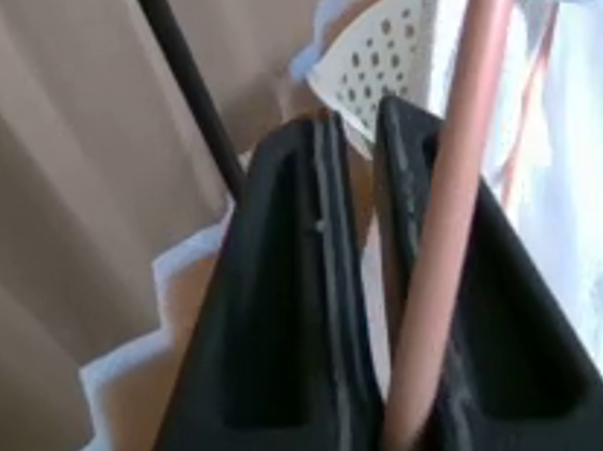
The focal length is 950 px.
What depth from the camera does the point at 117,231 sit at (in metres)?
1.293

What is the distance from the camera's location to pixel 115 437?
1.389 metres

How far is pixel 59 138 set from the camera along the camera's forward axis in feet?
3.764

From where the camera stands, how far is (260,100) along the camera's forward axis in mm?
1538

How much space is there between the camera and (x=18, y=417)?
1.228 meters

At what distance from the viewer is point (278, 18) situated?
1.519m

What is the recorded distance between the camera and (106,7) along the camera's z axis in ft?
3.800

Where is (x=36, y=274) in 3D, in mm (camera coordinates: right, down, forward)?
(-339, 62, 1201)

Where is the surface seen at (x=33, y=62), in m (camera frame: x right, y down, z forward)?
(-0.314, -0.191, 1.090)

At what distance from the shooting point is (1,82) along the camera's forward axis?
1.036 meters

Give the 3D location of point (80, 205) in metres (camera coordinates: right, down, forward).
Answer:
(-0.284, -0.027, 1.205)

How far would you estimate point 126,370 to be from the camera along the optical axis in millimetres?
1401
